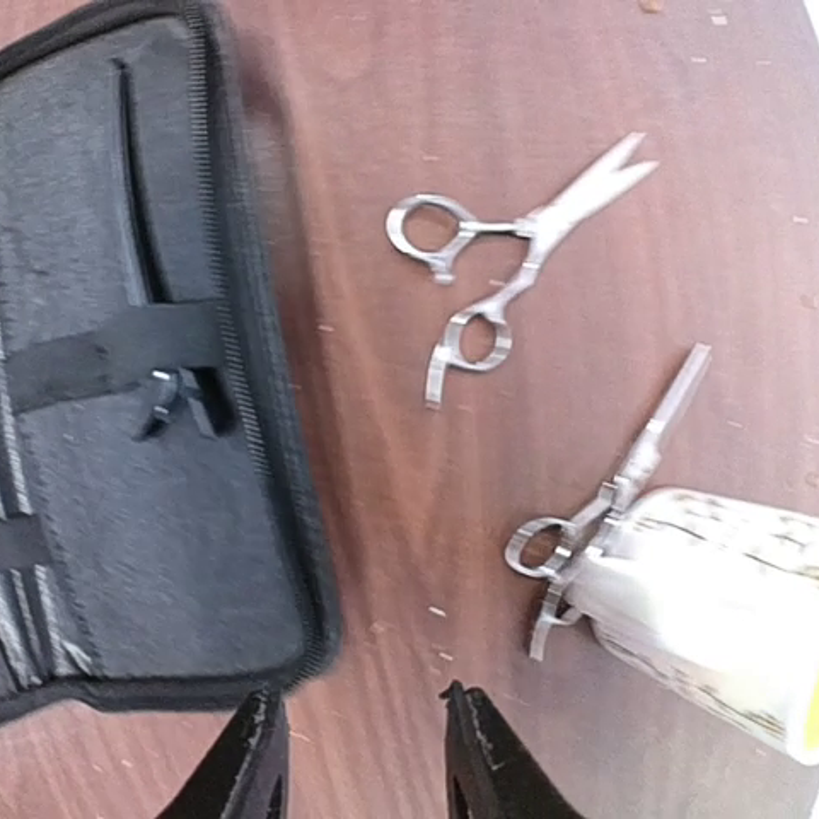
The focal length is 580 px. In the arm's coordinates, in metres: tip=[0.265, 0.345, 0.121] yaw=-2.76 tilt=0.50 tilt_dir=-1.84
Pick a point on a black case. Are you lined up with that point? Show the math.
Black case: at (60, 499)
Where the gripper would land: (283, 583)
Error right in the picture ≈ -0.068 m
Error up in the picture ≈ 0.025 m
Picture right, in the arm's axes = (cos(yaw), sin(yaw)) = (cos(-2.76), sin(-2.76)) = (-0.928, -0.372)
Picture up, in the arm's axes = (-sin(yaw), cos(yaw)) = (0.372, -0.928)
Move = error right * picture right + error up * picture up = -0.068 * (-0.928, -0.372) + 0.025 * (0.372, -0.928) = (0.072, 0.002) m
Target = tip + move = (0.265, 0.345) + (0.072, 0.002) = (0.337, 0.347) m
Length of the move = sqrt(0.072^2 + 0.002^2) = 0.072 m
Lined up (within 0.02 m)? 0.072 >= 0.02, so no
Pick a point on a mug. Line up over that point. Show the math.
Mug: at (746, 604)
Where the gripper would land: (283, 583)
Error right in the picture ≈ 0.143 m
Error up in the picture ≈ -0.016 m
Picture right, in the arm's axes = (cos(yaw), sin(yaw)) = (cos(-2.76), sin(-2.76)) = (-0.928, -0.372)
Picture up, in the arm's axes = (-sin(yaw), cos(yaw)) = (0.372, -0.928)
Move = error right * picture right + error up * picture up = 0.143 * (-0.928, -0.372) + (-0.016) * (0.372, -0.928) = (-0.139, -0.038) m
Target = tip + move = (0.265, 0.345) + (-0.139, -0.038) = (0.126, 0.307) m
Length of the move = sqrt((-0.139)^2 + (-0.038)^2) = 0.144 m
Already lined up (within 0.02 m)? 0.144 >= 0.02, so no
